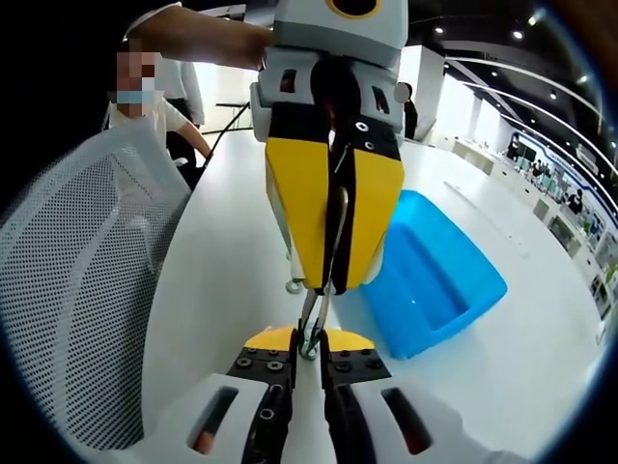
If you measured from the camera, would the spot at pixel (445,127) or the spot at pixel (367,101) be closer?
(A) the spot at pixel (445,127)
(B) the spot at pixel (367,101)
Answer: B
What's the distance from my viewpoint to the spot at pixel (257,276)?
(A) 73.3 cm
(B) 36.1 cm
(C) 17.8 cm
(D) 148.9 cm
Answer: C
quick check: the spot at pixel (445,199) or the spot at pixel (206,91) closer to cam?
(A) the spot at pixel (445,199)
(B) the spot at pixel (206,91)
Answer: A
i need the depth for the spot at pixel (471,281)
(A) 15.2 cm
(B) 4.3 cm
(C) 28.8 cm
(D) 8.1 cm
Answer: A
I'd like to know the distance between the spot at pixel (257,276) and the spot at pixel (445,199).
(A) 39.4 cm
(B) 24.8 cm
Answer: A
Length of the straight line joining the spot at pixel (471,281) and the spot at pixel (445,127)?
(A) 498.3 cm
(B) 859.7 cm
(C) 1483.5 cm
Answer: A
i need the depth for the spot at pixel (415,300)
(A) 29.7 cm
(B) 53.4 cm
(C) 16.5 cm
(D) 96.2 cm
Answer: C
